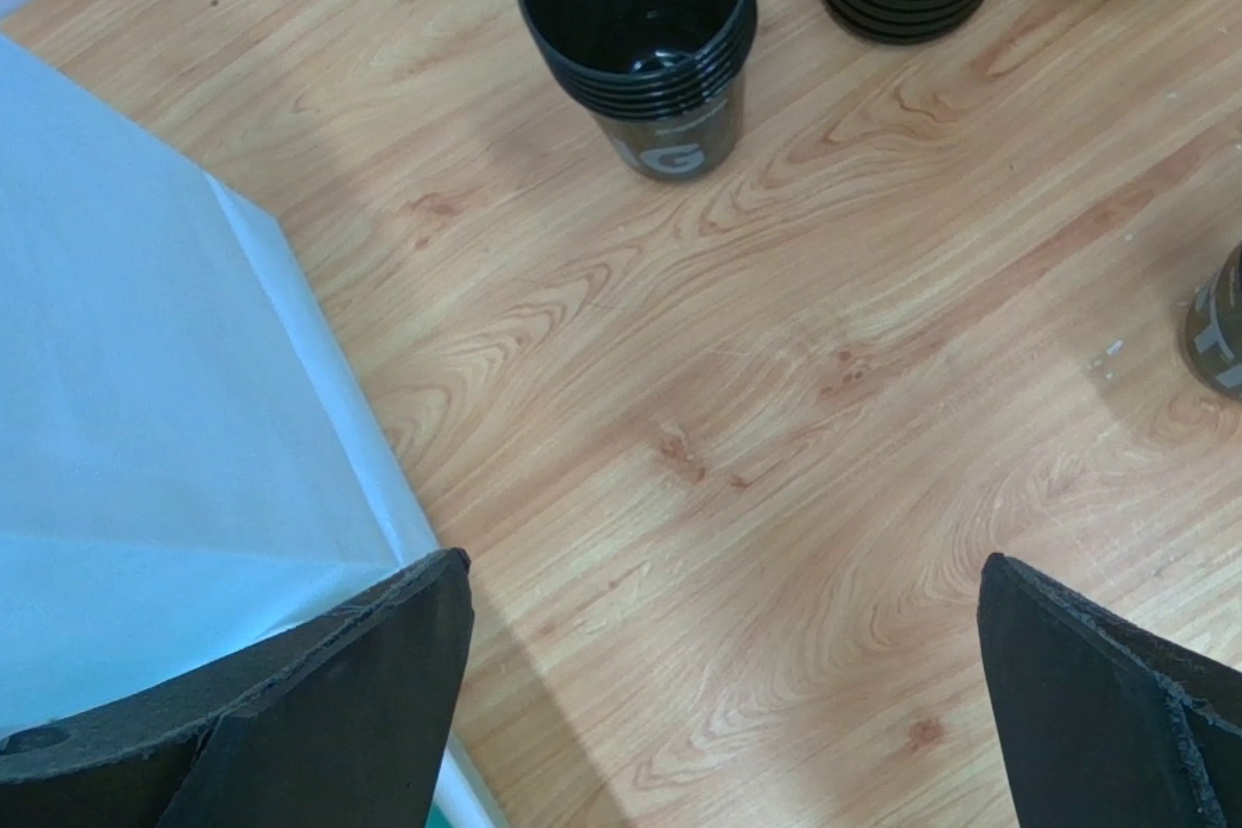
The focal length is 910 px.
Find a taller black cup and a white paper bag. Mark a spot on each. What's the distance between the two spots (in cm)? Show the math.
Taller black cup: at (642, 20), depth ~ 40.0 cm
White paper bag: at (116, 494), depth ~ 22.3 cm
Gap in the image plane ~ 23.5 cm
Depth gap = 40.0 - 22.3 = 17.7 cm
Straight-line distance = sqrt(gap in the image plane**2 + depth gap**2) = sqrt(23.5**2 + 17.7**2) = 29.4 cm
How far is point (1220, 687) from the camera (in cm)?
9.0
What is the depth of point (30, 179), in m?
0.245
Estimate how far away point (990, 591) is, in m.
0.144
